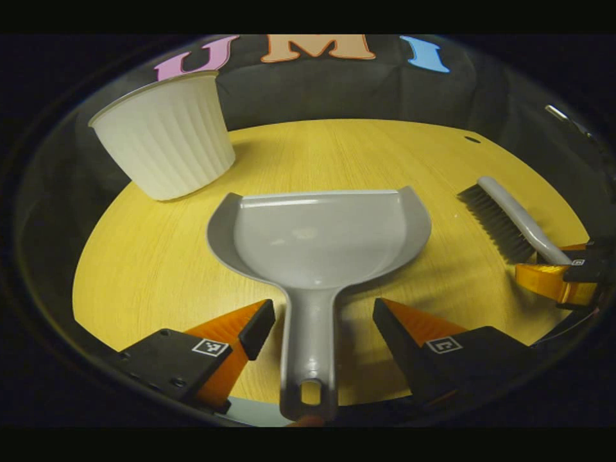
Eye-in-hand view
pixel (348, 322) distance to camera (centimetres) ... 15
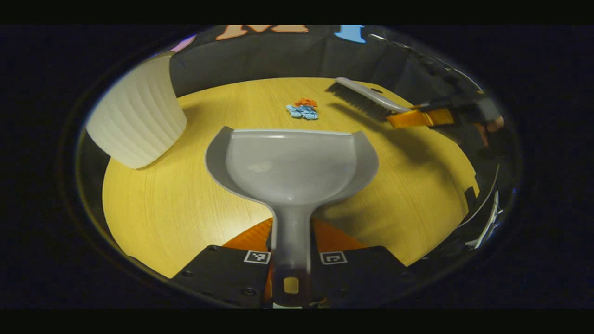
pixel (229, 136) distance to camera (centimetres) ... 21
